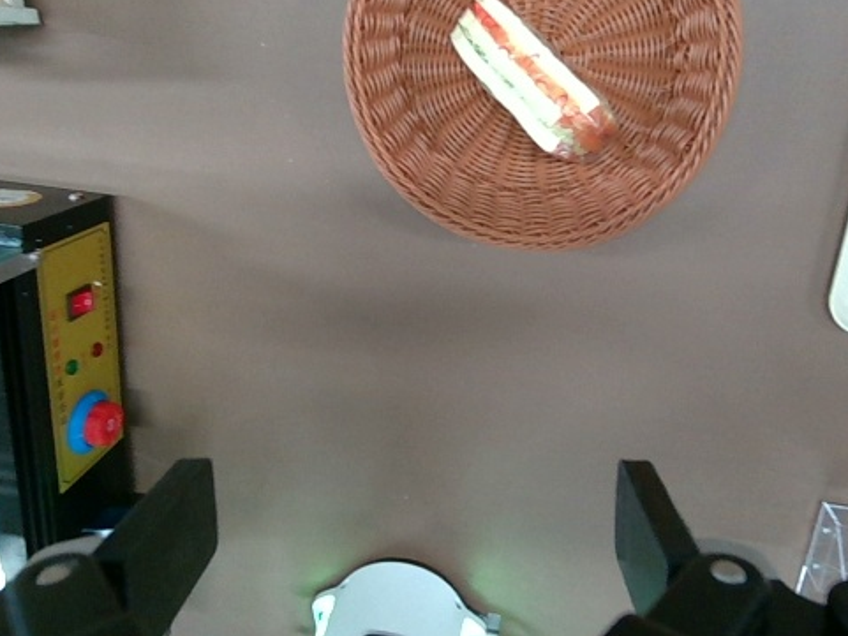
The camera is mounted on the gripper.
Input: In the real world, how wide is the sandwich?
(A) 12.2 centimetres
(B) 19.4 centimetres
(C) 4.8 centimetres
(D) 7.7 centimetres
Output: (C)
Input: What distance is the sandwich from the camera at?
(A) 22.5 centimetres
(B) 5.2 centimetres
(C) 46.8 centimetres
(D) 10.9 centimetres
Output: (C)
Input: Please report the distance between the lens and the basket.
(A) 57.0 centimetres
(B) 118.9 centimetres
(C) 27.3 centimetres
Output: (A)
